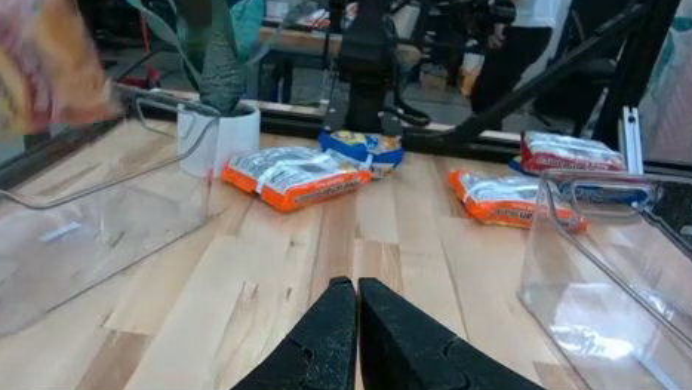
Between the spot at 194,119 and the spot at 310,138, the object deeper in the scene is the spot at 310,138.
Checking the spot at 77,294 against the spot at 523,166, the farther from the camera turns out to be the spot at 523,166.
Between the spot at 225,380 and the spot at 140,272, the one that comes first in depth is the spot at 225,380.
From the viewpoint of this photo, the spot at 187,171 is forty-eight centimetres away.
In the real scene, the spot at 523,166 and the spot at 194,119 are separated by forty-six centimetres, point to point.
